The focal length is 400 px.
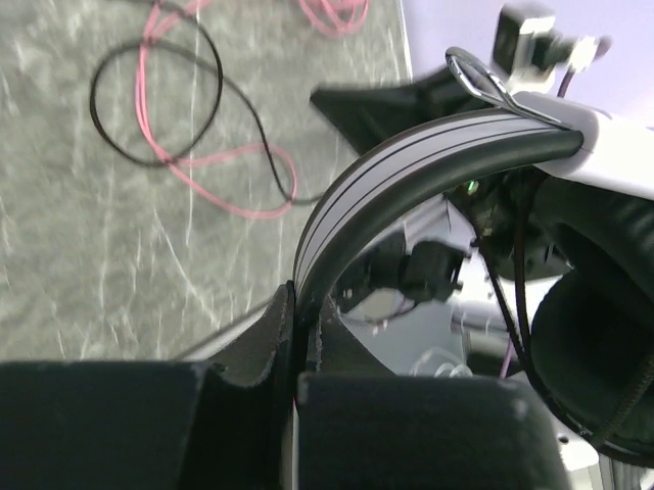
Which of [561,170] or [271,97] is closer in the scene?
[561,170]

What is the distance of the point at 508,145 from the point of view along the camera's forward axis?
0.332ft

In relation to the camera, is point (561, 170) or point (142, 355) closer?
point (561, 170)

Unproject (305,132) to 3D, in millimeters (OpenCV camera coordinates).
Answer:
(-27, -153, 531)

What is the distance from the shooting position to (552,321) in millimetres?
199

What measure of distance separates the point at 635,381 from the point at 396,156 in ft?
0.451

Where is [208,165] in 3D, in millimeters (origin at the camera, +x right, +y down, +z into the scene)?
(-125, -87, 426)

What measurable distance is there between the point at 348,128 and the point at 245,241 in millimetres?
215

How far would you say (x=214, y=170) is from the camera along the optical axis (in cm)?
43.1

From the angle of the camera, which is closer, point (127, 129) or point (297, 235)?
point (127, 129)

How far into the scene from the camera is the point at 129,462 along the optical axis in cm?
3.0

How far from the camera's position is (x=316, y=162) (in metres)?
0.551

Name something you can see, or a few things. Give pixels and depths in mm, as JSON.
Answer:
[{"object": "ear cup", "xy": [603, 337], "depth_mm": 176}]

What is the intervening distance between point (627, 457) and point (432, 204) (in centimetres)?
68.4

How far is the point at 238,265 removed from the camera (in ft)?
1.516

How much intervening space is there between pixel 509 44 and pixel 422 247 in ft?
1.024

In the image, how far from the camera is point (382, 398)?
34 mm

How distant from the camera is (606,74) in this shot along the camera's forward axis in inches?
23.65
